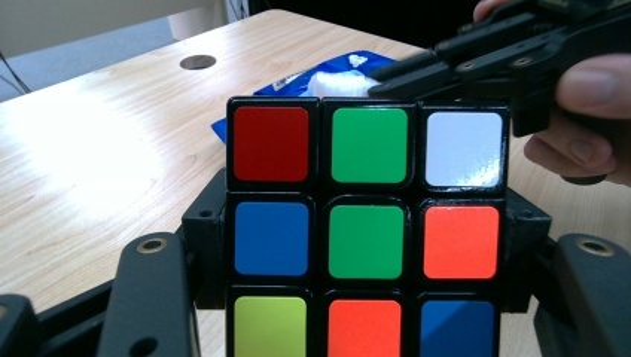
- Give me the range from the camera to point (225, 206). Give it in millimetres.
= 81
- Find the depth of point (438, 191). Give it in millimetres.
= 72
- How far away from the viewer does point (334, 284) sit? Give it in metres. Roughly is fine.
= 0.07
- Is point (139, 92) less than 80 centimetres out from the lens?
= yes
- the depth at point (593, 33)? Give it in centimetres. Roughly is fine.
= 14
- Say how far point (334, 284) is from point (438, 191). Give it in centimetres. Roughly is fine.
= 3
